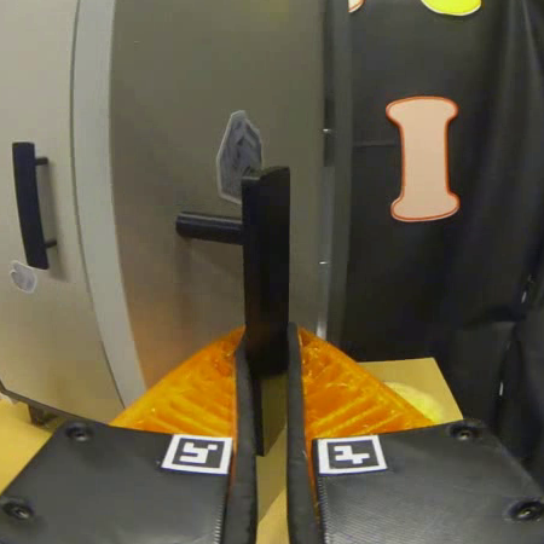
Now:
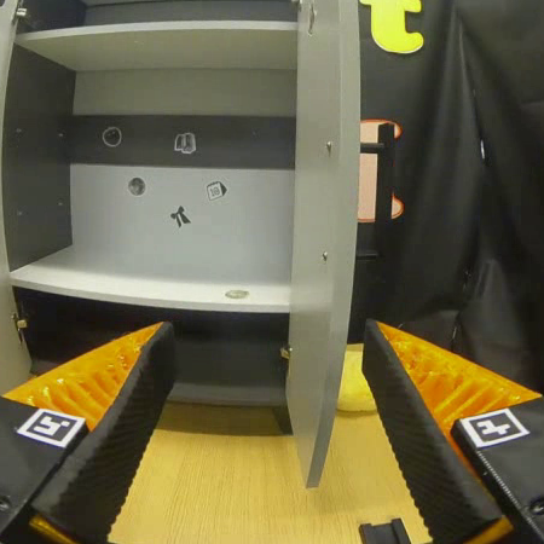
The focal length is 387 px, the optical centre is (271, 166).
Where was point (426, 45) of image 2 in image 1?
[483, 6]
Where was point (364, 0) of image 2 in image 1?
out of view
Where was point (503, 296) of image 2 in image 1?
out of view
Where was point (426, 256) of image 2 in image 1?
[484, 260]
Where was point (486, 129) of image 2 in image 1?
out of view
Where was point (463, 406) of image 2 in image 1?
on the gripper
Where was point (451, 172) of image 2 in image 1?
[517, 160]
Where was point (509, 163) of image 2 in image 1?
out of view
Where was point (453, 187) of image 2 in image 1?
[519, 180]
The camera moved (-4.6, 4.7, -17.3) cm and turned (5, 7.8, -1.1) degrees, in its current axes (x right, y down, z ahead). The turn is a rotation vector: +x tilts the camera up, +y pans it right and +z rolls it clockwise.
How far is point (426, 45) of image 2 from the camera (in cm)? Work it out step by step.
Same point in image 1: (483, 6)
Lens distortion: too large to triangulate
Depth by eye ~ 102.9 cm
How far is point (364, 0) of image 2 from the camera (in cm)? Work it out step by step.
Same point in image 1: out of view, so can't triangulate
Depth by eye ~ 104.1 cm
